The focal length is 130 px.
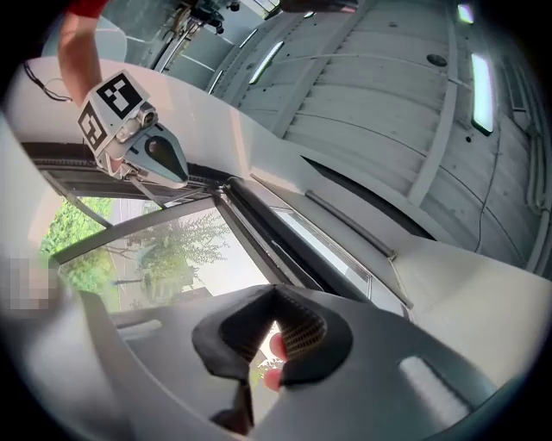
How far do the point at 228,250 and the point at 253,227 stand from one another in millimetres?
99

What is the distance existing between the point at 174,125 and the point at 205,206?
11.85 inches

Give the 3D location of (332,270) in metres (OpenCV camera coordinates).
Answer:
(0.129, 0.111, 0.266)

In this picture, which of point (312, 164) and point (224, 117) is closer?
point (224, 117)

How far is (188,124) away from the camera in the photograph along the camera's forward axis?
0.998 feet

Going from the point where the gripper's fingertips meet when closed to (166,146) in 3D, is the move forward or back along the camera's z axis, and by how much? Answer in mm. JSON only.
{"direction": "forward", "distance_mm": 56}

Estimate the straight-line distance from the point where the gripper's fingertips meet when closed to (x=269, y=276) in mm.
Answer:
229

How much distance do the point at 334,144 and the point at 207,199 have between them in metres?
1.369

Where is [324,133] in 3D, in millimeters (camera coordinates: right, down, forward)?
(570, -980, 1273)

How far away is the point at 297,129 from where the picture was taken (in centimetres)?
149.9

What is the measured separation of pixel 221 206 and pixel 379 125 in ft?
5.145

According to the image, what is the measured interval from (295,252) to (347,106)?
1.751 meters

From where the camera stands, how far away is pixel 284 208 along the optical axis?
956 mm

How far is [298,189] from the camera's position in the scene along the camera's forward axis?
91.3cm

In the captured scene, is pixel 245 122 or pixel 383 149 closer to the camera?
pixel 245 122

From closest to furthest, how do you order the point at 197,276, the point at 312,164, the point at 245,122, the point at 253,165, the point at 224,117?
the point at 197,276, the point at 224,117, the point at 245,122, the point at 253,165, the point at 312,164

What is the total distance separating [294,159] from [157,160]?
66.2 centimetres

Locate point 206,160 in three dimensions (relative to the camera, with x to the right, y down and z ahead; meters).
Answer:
(-0.241, -0.215, 0.417)

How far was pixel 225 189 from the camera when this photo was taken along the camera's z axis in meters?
0.475

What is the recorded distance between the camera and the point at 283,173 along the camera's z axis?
709 mm

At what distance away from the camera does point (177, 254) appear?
0.317 metres

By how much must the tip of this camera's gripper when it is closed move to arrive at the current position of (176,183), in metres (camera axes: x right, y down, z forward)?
(-0.141, -0.109, 0.062)

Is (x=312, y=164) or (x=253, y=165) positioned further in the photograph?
(x=312, y=164)

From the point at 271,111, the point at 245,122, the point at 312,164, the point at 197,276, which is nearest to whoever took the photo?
the point at 197,276

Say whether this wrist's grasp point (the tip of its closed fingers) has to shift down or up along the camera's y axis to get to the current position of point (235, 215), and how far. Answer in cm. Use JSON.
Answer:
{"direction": "up", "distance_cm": 6.9}

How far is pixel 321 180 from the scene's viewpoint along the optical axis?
97.9 centimetres

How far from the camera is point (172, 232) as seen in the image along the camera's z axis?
14.47 inches
